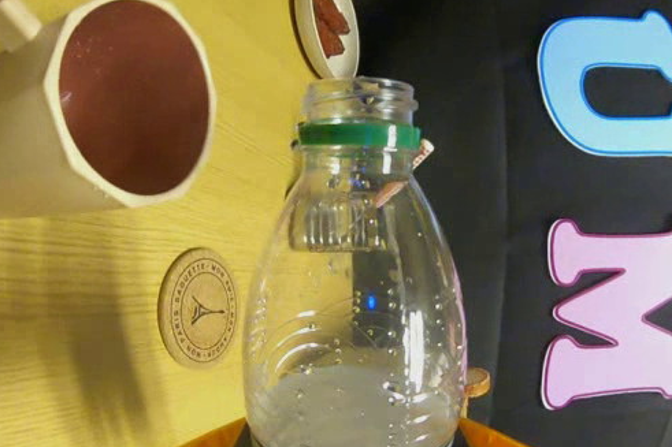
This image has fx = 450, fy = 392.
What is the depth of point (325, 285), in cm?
9.9
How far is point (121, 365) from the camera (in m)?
0.215
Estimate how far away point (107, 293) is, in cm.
21.7
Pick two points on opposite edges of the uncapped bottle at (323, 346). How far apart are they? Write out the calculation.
True span ≈ 5.5 cm
Opposite edges: (244, 348), (466, 344)
Span in pixels = √((466 - 244)² + (348 - 344)²) = 222 px
